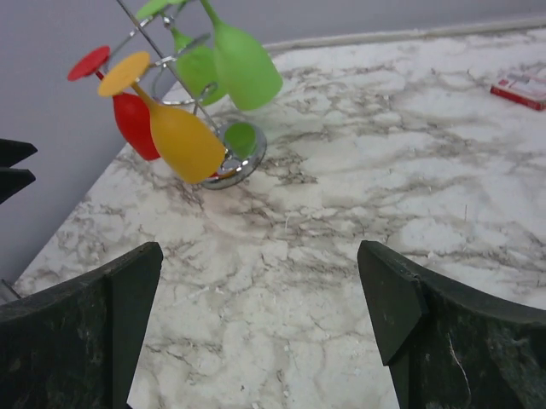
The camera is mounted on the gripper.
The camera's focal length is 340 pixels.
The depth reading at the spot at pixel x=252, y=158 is 56.4 cm.
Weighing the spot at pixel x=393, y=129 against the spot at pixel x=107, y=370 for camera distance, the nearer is the spot at pixel x=107, y=370.
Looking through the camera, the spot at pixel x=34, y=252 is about 73.5 cm away.
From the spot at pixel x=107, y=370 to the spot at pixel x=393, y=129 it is 48.0 cm.
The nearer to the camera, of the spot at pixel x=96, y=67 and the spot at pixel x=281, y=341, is the spot at pixel x=281, y=341.
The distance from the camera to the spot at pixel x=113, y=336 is 10.2 cm.
